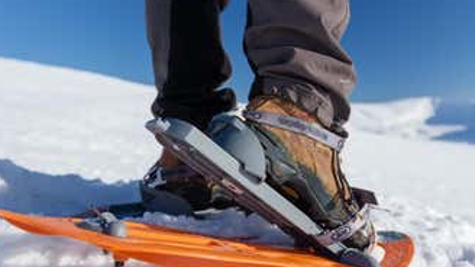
Which is closest to the camera between the hiking boot at pixel x=309, y=169 and the snowshoe deck at pixel x=217, y=253? Tell me briefly.
It looks like the snowshoe deck is nearer.
The hiking boot at pixel x=309, y=169 less wide than 5 cm?
no
how wide would u say the snowshoe binding at pixel x=280, y=174 is
Give it in cm. Tell me briefly.
I'd estimate 12.2 cm.
How far off is the binding strap at pixel x=297, y=126 from whoever took this picture, in cm? Tell me briefly.
That's 62.6 cm.
How far off is the snowshoe binding at pixel x=280, y=174 from whoever took this picture, in cm? Tell me briefly.
Roughly 61.0 cm.
